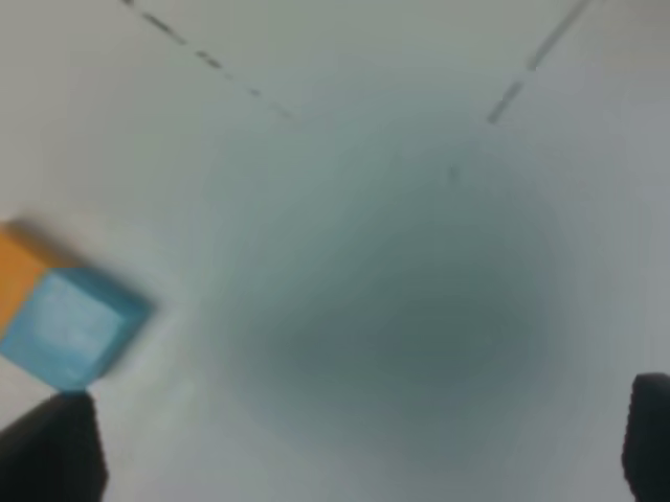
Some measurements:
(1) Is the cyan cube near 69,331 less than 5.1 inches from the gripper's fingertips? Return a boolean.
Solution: false
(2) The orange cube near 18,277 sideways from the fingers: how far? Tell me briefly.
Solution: Roughly 5.3 inches left.
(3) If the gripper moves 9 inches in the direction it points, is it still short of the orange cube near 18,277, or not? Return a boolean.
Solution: false
